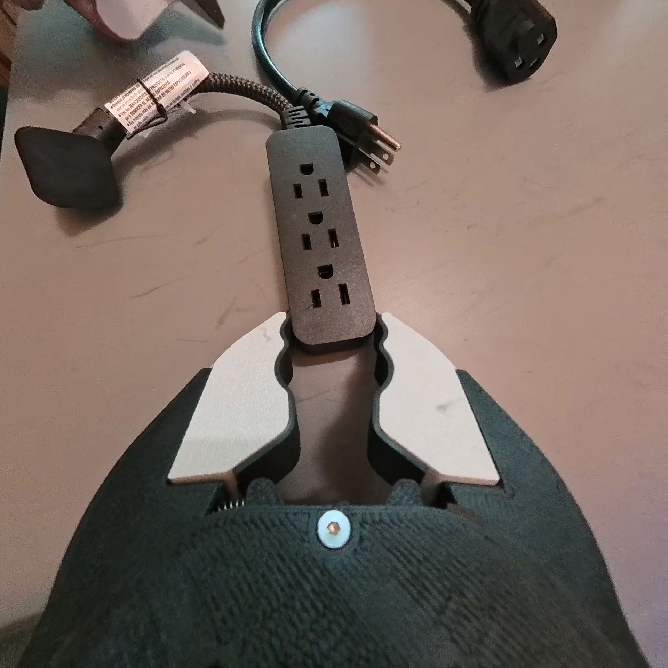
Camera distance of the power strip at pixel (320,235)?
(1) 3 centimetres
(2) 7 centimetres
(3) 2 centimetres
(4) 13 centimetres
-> (4) 13 centimetres
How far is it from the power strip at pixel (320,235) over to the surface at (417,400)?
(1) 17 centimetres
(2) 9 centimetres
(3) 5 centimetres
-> (2) 9 centimetres
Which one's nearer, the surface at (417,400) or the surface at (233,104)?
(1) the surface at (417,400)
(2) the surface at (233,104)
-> (1) the surface at (417,400)
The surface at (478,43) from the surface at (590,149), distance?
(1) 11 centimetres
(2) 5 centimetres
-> (1) 11 centimetres
